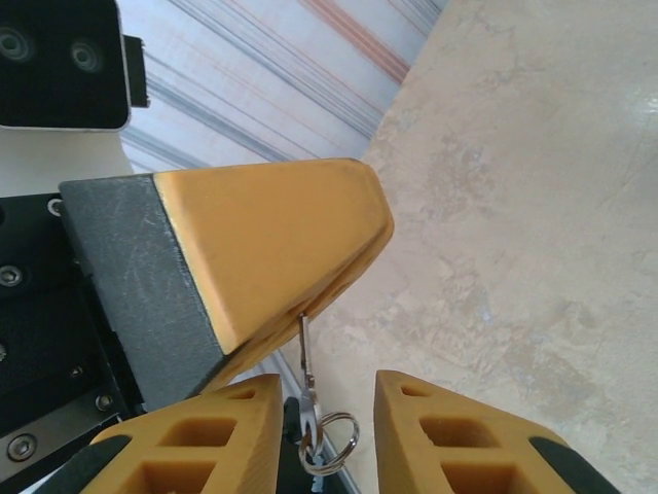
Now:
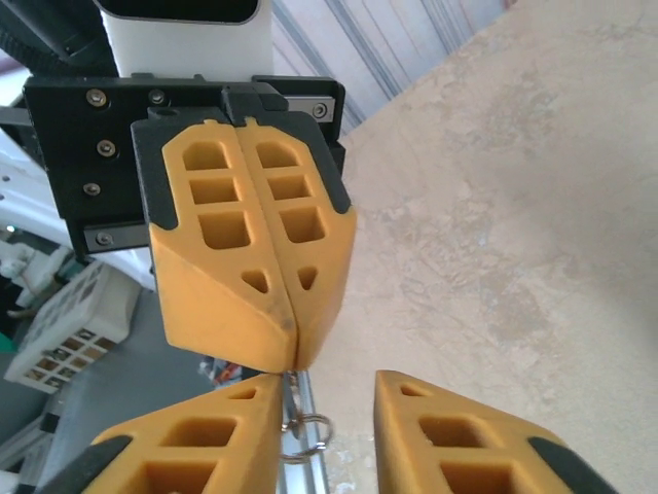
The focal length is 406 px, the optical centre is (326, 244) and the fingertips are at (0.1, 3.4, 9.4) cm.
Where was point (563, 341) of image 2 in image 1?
[622, 402]
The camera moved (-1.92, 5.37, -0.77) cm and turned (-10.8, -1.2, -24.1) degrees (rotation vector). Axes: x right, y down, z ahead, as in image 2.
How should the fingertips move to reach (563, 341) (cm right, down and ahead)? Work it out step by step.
In image 1: (622, 402)
Lens distortion: small
Corrected for the turn = (622, 402) rotated by (10.8, 1.2, 24.1) degrees = (542, 422)
Parallax in y = 422 - 341 = 81 px
Pixels from centre = 422 - 244 = 178 px
Depth = (focal length * move down - pixels from centre * move ahead) / parallax = (406 * 5.37 - 178 * (-0.77)) / 81 = (2180.22 - (-137.06)) / 81 = 2317.28 / 81 = 28.6 cm
Right of the camera ≈ 16.9 cm
Down from the camera ≈ 6.9 cm
From the fingertips = (right, down, depth) - fingertips = (16.9, 6.9, 28.6) - (0.1, 3.4, 9.4) = (16.8, 3.5, 19.2) cm
Between the fingers? no
